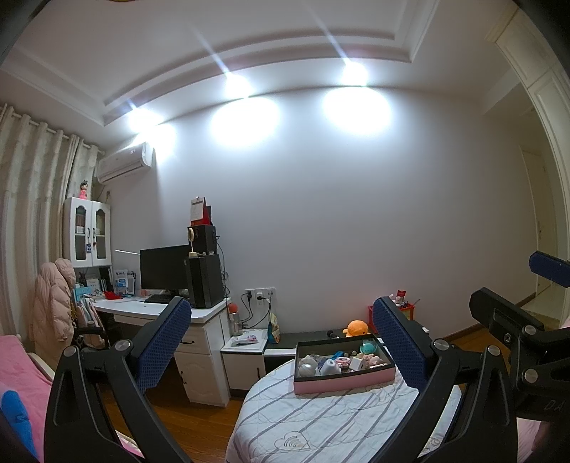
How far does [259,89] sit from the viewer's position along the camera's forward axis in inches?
68.54

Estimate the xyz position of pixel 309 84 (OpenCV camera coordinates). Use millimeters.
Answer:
(277, -1416, 1720)

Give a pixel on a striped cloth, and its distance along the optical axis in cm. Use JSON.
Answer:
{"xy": [321, 417], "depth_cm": 36.1}

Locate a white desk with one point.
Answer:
(157, 310)

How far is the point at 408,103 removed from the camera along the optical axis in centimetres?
164.0

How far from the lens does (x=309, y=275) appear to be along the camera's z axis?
1.659 m

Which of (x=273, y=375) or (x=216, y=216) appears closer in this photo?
(x=273, y=375)

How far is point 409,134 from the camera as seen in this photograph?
5.337ft

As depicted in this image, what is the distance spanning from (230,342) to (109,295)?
1.337 m

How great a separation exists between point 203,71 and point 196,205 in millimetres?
1207

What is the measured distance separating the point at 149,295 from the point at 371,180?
2.214 metres

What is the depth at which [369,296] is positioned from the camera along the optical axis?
1596 mm

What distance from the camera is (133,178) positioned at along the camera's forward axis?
1.941m

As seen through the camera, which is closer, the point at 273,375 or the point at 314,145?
the point at 273,375

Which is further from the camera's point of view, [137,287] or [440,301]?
[137,287]

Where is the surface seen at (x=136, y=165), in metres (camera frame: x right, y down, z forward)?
(-1.457, -0.701, 1.805)

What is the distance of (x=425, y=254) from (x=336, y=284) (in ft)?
2.719

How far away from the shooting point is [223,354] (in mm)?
1306

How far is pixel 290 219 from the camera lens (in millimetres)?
1701
